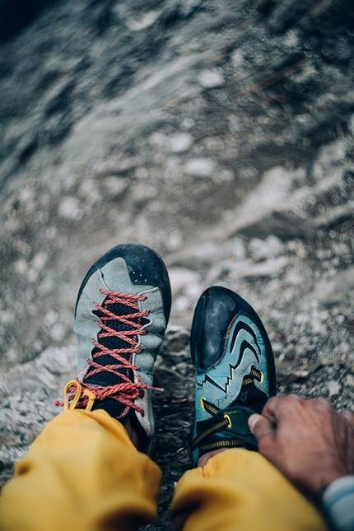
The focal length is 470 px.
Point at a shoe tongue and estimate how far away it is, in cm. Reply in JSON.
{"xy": [110, 360], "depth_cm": 48.9}
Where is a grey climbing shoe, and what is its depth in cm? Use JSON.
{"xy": [120, 336], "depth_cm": 50.4}
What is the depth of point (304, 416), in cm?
34.9
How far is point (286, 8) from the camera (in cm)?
56.3
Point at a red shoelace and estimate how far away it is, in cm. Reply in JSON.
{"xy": [118, 354], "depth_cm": 49.5}
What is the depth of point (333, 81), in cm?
55.8
